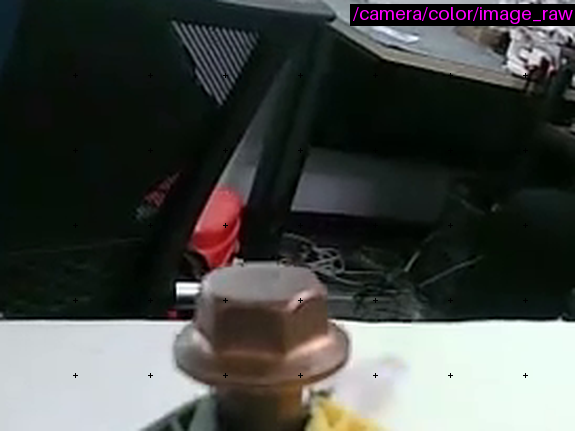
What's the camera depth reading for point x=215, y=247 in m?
Approximately 1.64 m.
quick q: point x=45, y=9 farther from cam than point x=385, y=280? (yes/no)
no
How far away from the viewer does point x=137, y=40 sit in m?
Maybe 0.65 m.
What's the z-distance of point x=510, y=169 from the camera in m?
Roughly 2.45 m from the viewpoint.
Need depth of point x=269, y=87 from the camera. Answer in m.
The depth is 0.77 m.
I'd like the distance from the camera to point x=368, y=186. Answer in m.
That's 2.81 m.
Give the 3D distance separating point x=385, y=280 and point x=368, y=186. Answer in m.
Approximately 0.29 m.
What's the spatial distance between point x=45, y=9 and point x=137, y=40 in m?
Looks like 0.08 m.
